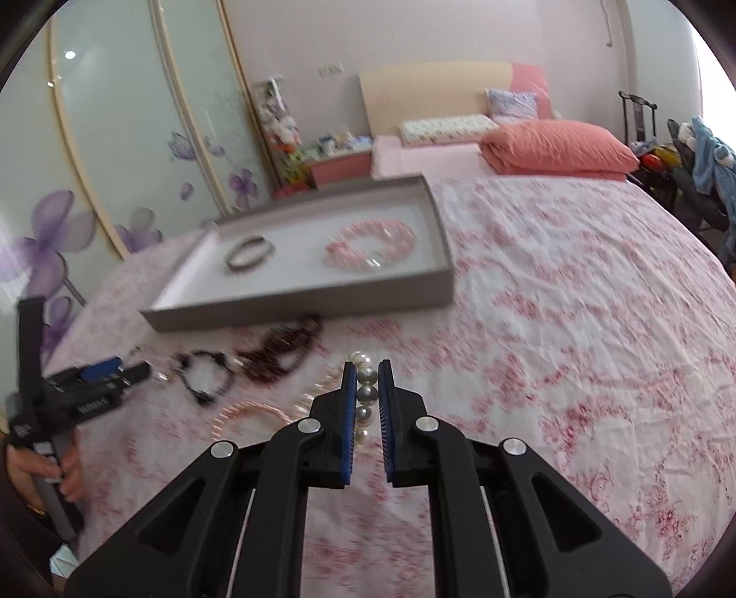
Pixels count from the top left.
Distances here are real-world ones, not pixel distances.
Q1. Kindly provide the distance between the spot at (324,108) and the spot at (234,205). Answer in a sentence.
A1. It comes to 3.4 ft.

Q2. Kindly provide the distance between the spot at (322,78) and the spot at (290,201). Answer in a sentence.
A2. It comes to 6.6 ft.

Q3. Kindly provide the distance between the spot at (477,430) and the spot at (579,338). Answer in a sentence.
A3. It comes to 0.3 ft.

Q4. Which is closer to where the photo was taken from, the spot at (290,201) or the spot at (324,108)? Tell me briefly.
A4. the spot at (290,201)

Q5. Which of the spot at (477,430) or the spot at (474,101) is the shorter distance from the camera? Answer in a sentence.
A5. I'd say the spot at (477,430).

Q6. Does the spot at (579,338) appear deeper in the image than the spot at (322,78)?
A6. No.

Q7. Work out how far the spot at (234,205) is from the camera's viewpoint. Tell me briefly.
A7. 5.3 ft.

